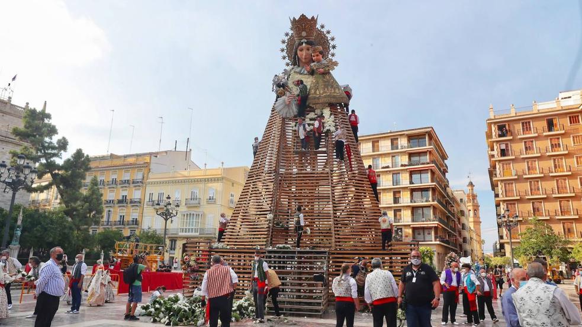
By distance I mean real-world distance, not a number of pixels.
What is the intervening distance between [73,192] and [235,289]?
31.8m

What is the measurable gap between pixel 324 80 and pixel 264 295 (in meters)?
8.86

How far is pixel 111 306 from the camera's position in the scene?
12.1m

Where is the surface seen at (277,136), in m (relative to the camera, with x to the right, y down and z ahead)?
(-0.52, -1.03, 14.87)

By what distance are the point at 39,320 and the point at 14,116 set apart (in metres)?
47.0

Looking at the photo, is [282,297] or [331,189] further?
[331,189]

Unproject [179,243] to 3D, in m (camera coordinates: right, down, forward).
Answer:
(-12.53, 8.91, 43.34)

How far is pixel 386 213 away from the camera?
12602mm

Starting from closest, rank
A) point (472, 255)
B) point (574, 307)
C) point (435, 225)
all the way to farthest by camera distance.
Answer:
point (574, 307), point (435, 225), point (472, 255)

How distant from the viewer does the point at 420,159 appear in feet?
156

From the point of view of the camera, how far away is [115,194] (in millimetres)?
48188

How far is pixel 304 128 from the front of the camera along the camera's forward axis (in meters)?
14.4

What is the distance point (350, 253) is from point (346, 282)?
475cm

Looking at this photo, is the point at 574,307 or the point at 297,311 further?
the point at 297,311

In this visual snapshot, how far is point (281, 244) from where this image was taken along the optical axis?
12789mm

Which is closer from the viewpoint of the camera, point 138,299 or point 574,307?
point 574,307

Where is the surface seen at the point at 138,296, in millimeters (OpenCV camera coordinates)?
(-3668, 3205, 9336)

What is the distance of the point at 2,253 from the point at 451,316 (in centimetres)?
1182

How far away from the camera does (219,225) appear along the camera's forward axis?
14.2 metres

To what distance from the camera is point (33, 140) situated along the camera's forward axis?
117ft

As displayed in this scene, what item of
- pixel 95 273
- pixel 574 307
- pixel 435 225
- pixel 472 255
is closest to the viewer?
pixel 574 307

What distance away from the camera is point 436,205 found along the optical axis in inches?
1777

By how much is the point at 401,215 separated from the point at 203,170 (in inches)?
941
